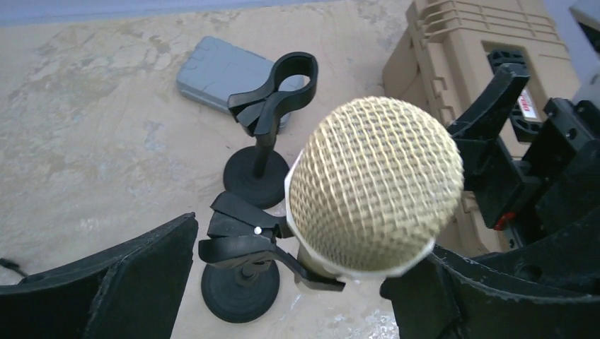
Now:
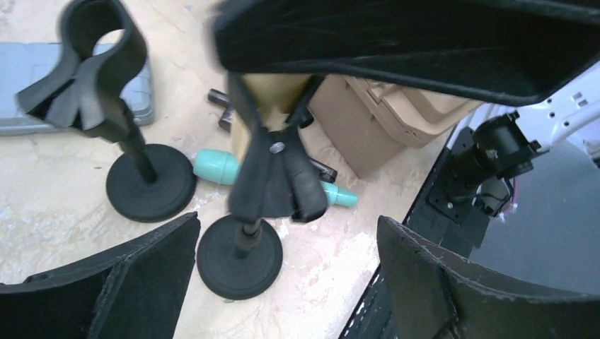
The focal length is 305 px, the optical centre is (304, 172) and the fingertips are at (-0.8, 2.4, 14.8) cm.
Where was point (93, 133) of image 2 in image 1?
[254, 135]
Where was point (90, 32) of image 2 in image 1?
[286, 73]
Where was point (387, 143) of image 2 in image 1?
[456, 247]
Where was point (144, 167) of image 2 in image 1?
[259, 164]
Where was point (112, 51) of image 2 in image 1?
[294, 93]
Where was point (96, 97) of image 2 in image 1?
[271, 117]
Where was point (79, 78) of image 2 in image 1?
[267, 101]
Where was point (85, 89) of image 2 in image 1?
[267, 109]
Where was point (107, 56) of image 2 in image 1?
[289, 95]
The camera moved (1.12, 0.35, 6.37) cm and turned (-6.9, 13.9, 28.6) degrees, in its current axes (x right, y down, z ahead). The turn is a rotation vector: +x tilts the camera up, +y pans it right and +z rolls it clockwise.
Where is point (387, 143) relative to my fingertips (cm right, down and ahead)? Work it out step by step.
Same point in image 1: (456, 247)
Lens distortion: small
With the camera's turn undone = (456, 247) rotated by (6.9, -13.9, -28.6) degrees = (380, 149)
Disparity in x = 380 - 387 = -7 px, too small to triangulate
Estimated depth ≈ 36.9 cm
Right of the camera = (x - centre x) × depth / focal length = (387 - 304) × 36.9 / 305 = 10.0 cm
Down from the camera = (y - centre y) × depth / focal length = (143 - 172) × 36.9 / 305 = -3.5 cm
Offset = (right, down, depth) - fingertips = (10.0, -3.5, 36.9) - (-0.8, 2.4, 14.8) = (10.8, -5.9, 22.1) cm
Between the fingers? no
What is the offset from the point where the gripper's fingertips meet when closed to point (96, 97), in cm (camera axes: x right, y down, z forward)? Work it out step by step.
Same point in image 1: (271, 117)
Lens distortion: small
With the camera's turn undone = (271, 117) rotated by (6.9, -13.9, -28.6) degrees = (159, 119)
Disparity in x = 159 - 96 = 63 px
Pixels from centre = 159 - 304 = -145 px
Depth = (focal length × move right - pixels from centre × move ahead) / disparity = (305 × 1.12 - (-145) × 6.37) / 63 = (341.6 - (-923.65)) / 63 = 1265.25 / 63 = 20.1 cm
Right of the camera ≈ -13.9 cm
Down from the camera ≈ -5.0 cm
Offset = (right, down, depth) - fingertips = (-13.9, -5.0, 20.1) - (-0.8, 2.4, 14.8) = (-13.1, -7.4, 5.3) cm
Between the fingers? no
